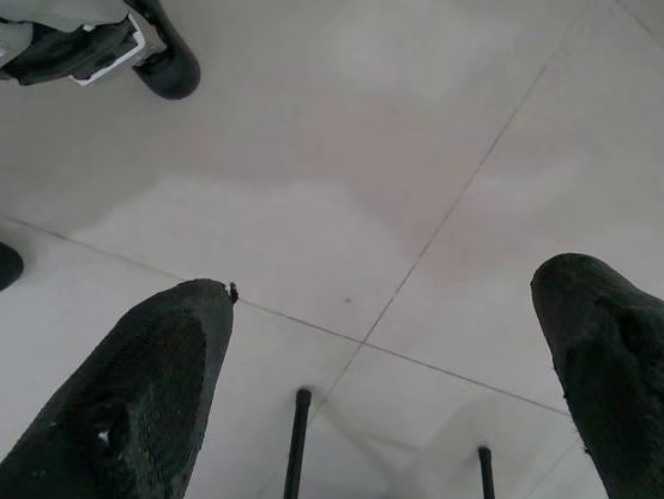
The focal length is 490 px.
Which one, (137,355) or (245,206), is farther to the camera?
(245,206)

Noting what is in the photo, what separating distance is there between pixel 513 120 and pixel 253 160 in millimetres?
367

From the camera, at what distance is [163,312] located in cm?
8.1

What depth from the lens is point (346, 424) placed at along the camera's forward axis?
84.1 cm

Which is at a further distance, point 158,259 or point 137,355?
point 158,259

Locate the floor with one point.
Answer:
(417, 132)

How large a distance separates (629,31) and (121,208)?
742 mm

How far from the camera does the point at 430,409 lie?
87.2cm

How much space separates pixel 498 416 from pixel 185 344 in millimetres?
955

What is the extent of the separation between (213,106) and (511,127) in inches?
16.04

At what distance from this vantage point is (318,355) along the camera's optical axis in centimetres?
75.9

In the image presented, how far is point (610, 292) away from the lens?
7.7 centimetres

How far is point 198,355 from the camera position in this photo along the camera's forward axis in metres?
0.083

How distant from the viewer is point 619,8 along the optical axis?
0.652 metres

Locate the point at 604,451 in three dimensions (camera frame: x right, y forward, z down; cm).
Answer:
(4.2, 7.4, 3.1)

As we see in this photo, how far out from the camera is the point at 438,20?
592mm

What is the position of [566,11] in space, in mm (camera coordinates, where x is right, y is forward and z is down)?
(314, 628, -319)

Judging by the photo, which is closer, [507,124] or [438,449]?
[507,124]
